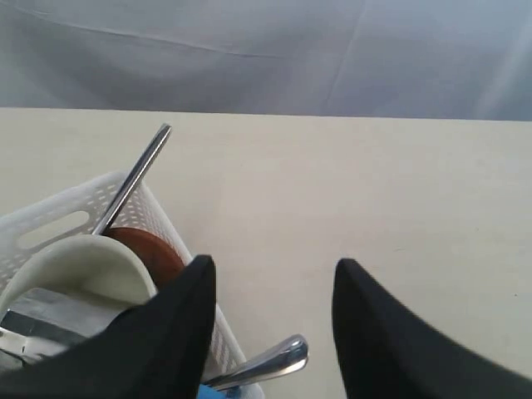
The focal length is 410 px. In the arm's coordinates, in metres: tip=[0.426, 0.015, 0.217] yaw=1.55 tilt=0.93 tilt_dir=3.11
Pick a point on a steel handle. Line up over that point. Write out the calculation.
Steel handle: pixel (266, 362)
Where the gripper would land: (257, 367)
Error right in the picture ~ 0.005 m
Error up in the picture ~ 0.002 m
Picture right, in the arm's axes = (cos(yaw), sin(yaw)) = (cos(1.55), sin(1.55)) = (0.021, 1.000)
Picture up, in the arm's axes = (-sin(yaw), cos(yaw)) = (-1.000, 0.021)
Move = error right * picture right + error up * picture up = 0.005 * (0.021, 1.000) + 0.002 * (-1.000, 0.021) = (-0.002, 0.005) m
Goal = tip + move = (0.426, 0.015) + (-0.002, 0.005) = (0.424, 0.020) m
Distance to move = sqrt((-0.002)**2 + 0.005**2) = 0.005 m
Already lined up (within 0.02 m)? 0.005 < 0.02, so yes
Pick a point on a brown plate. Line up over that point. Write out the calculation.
Brown plate: pixel (150, 248)
Where the gripper would land: (257, 367)
Error right in the picture ~ -0.082 m
Error up in the picture ~ 0.089 m
Picture right, in the arm's axes = (cos(yaw), sin(yaw)) = (cos(1.55), sin(1.55)) = (0.021, 1.000)
Picture up, in the arm's axes = (-sin(yaw), cos(yaw)) = (-1.000, 0.021)
Move = error right * picture right + error up * picture up = -0.082 * (0.021, 1.000) + 0.089 * (-1.000, 0.021) = (-0.091, -0.080) m
Goal = tip + move = (0.426, 0.015) + (-0.091, -0.080) = (0.335, -0.065) m
Distance to move = sqrt((-0.091)**2 + (-0.080)**2) = 0.121 m
Already lined up (within 0.02 m)? 0.121 >= 0.02, so no
